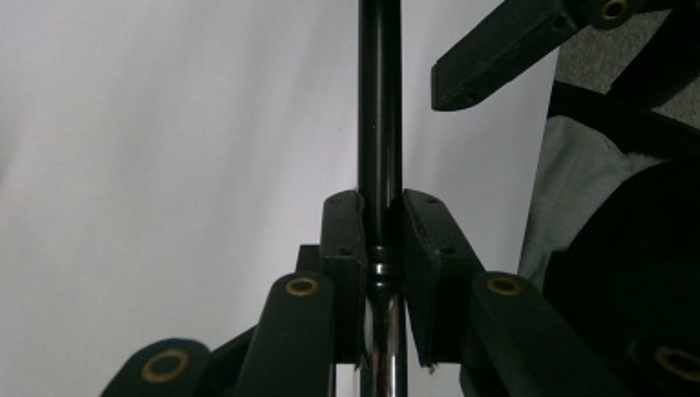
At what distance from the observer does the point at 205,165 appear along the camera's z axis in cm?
21.1

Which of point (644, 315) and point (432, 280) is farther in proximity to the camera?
point (644, 315)

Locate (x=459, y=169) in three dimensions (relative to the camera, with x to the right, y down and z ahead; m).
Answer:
(0.060, -0.016, 0.219)

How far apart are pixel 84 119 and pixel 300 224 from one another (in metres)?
0.133

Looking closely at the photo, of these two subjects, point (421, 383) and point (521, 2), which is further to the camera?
point (421, 383)

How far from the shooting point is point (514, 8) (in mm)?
110

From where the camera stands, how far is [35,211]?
20.1 cm

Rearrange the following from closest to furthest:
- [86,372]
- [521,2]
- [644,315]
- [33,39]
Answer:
[521,2]
[86,372]
[33,39]
[644,315]

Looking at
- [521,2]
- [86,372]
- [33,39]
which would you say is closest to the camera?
[521,2]

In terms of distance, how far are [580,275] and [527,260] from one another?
4.2 centimetres

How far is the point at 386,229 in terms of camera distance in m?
0.090

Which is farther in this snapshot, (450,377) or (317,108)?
(317,108)

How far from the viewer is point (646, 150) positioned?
0.493 m

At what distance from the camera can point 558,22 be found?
9.9cm

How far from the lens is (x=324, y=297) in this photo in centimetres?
6.7

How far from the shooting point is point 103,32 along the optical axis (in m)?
0.226

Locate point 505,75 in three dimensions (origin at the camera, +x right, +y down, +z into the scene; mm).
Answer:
(43, -34, 110)

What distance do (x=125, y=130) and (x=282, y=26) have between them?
0.350 ft

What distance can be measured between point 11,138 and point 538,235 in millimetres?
390

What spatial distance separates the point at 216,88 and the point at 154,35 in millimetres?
51

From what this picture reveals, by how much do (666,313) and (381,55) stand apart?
28.6cm

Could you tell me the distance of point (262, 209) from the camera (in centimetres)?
20.8

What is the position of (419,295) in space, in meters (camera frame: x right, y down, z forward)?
(0.014, 0.020, 0.080)
